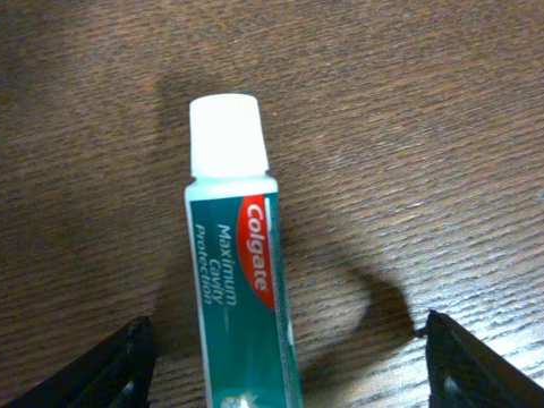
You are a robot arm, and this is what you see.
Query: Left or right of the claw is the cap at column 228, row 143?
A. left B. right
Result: A.
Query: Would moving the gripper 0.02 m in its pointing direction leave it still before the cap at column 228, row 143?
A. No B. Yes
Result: A.
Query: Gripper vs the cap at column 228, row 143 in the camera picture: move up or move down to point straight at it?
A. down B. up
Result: B.
